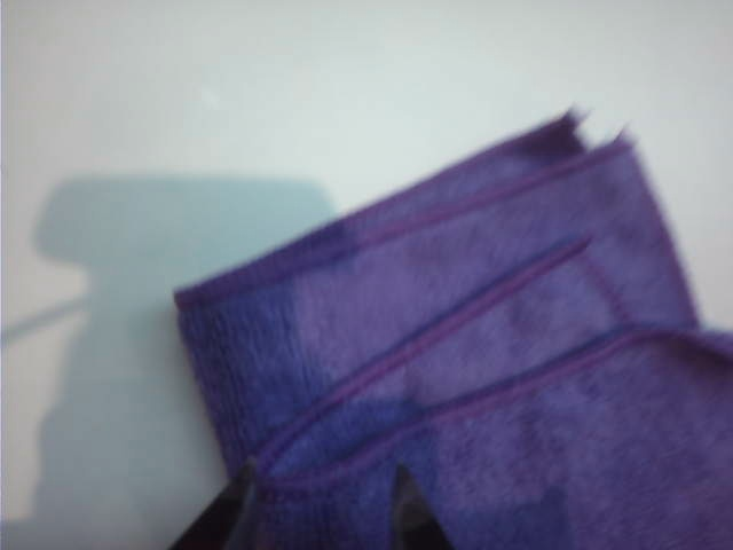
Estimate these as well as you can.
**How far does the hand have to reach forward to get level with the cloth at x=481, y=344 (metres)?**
0.063 m

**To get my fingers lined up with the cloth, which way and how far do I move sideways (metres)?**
right by 0.040 m

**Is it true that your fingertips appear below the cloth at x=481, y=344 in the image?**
yes

